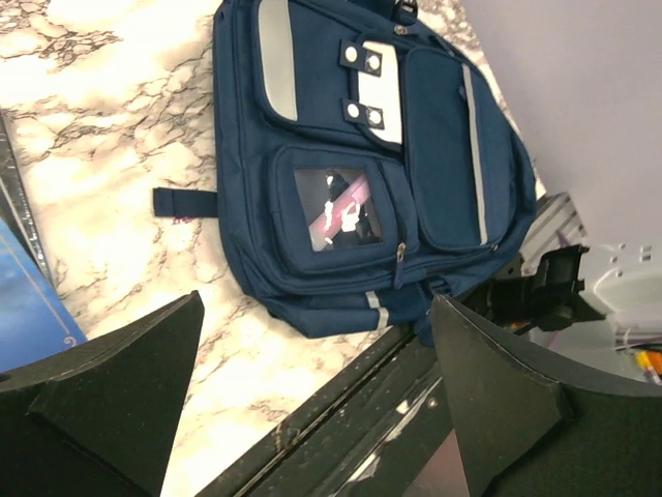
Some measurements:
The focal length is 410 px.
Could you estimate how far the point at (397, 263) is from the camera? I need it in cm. 41.5 cm
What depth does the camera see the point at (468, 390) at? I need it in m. 0.110 m
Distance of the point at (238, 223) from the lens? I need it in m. 0.340 m
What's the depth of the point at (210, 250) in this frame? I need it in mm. 372 mm
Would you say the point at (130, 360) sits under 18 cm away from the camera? yes
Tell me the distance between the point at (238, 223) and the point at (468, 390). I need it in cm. 26.6 cm
